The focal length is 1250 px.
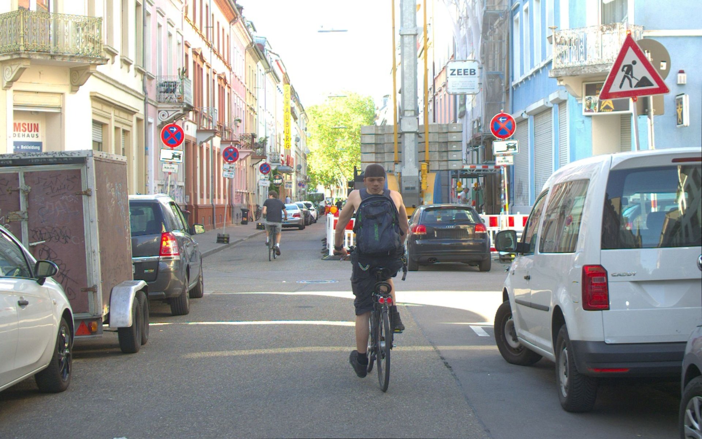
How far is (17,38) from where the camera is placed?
2838 cm

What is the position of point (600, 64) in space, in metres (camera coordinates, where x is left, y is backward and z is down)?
(-5.71, -28.45, -3.39)

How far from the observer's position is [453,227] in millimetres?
25724

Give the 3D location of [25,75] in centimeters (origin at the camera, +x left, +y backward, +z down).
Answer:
(728, -2824, -312)

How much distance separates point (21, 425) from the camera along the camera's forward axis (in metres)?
8.47

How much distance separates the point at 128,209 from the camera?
43.3ft

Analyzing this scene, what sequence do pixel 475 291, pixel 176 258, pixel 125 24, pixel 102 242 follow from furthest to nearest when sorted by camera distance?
pixel 125 24, pixel 475 291, pixel 176 258, pixel 102 242

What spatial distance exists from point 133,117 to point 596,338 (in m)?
28.6

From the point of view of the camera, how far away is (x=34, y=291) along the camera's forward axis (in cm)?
887

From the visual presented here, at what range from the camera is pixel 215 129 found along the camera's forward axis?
5405cm

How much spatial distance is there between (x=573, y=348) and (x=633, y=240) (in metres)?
1.09

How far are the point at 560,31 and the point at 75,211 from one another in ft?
80.4

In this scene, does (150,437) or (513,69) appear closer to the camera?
(150,437)

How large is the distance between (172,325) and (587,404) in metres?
7.63

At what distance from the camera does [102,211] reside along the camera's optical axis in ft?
38.1

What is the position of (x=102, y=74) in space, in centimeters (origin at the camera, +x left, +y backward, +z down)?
(577, -2939, -328)

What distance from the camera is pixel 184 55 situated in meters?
46.5

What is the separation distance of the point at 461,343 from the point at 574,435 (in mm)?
5036

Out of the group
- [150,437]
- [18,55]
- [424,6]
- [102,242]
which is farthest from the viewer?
[424,6]

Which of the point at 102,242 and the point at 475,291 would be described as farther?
the point at 475,291

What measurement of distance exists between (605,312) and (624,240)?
19.4 inches

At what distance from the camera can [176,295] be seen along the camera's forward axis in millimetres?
15962
